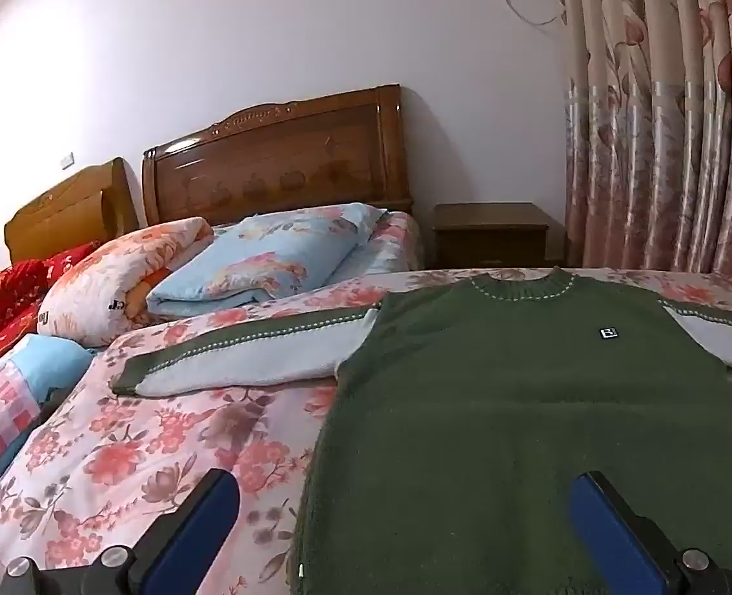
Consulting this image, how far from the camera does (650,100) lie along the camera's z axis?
2.487 feet

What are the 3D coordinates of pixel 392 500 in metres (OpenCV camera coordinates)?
(0.017, 0.138, 0.245)

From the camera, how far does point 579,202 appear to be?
1.425 metres

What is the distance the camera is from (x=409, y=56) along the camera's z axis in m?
1.591

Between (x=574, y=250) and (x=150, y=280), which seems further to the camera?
(x=574, y=250)

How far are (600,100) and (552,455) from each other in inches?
52.16

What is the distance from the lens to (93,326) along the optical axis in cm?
102.3

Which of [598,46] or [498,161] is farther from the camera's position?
[498,161]

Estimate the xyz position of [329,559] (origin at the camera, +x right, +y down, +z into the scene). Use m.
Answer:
(-0.027, 0.163, 0.210)

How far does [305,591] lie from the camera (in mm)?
191

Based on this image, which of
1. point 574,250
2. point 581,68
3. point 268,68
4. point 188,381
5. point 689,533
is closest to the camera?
point 689,533

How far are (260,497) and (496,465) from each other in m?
0.191

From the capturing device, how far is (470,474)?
0.254m

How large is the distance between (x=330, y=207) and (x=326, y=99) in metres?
0.555

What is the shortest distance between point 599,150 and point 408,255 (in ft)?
2.653

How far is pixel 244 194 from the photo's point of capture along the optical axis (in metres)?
1.923

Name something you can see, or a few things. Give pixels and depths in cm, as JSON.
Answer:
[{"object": "small dark green knit sweater", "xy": [511, 422], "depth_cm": 29.2}, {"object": "floral bedspread", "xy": [162, 461], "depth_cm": 33.9}, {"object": "wooden headboards", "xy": [279, 157], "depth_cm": 183.3}, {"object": "bedside cabinet", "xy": [492, 235], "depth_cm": 153.4}]

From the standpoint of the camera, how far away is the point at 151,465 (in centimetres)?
33.6
